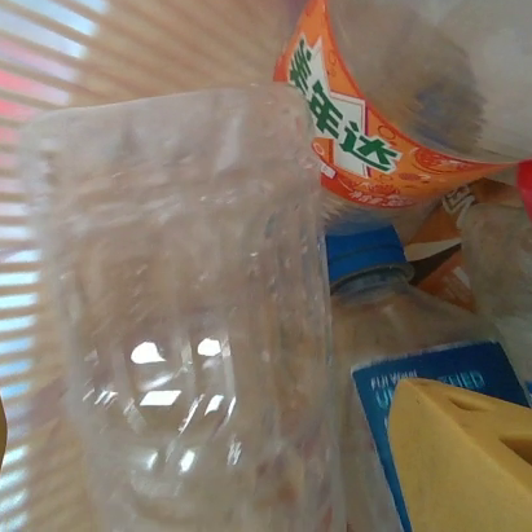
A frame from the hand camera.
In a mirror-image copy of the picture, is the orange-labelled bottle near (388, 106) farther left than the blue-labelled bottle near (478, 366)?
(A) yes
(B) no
B
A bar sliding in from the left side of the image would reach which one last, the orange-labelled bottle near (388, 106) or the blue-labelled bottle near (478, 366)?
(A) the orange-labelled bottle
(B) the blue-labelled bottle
B
